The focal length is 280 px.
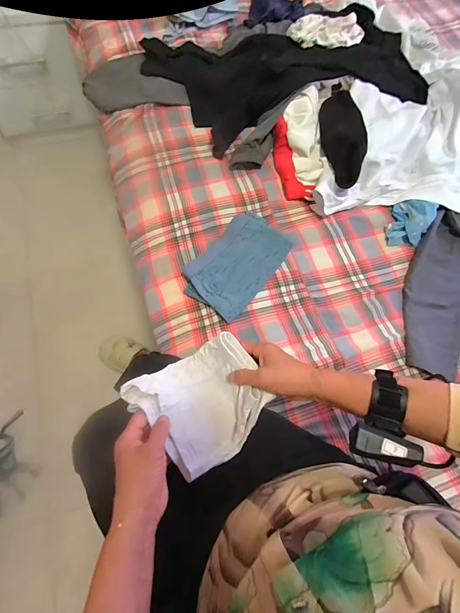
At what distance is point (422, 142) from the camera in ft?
2.035

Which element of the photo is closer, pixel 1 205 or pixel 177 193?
pixel 177 193

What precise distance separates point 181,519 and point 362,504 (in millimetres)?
258

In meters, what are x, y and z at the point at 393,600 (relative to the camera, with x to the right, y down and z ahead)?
(0.103, 0.186, 0.181)

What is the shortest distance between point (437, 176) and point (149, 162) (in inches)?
26.36

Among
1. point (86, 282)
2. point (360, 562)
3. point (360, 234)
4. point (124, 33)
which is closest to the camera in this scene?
point (360, 562)

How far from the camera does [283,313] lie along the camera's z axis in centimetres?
55.7

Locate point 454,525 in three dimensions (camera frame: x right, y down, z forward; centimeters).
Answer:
(16.3, 15.9, 20.6)

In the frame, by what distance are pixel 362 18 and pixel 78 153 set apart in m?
1.156

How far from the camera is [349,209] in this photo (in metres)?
0.646

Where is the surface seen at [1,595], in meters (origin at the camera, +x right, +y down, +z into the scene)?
(-0.607, 0.766, 0.759)

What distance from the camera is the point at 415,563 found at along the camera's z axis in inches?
7.58

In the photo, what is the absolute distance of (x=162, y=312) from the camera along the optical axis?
0.567 meters

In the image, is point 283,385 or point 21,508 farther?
point 21,508

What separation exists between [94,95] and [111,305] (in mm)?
657

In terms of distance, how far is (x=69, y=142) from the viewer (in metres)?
1.170

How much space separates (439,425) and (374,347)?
0.833ft

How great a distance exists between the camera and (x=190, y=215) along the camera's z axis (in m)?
0.616

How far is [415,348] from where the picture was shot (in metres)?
0.546

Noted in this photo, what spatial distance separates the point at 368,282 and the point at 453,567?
0.491 m

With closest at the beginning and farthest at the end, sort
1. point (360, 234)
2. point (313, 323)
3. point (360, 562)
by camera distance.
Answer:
point (360, 562)
point (313, 323)
point (360, 234)

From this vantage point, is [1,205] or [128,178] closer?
[128,178]

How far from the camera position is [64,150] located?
1173 millimetres
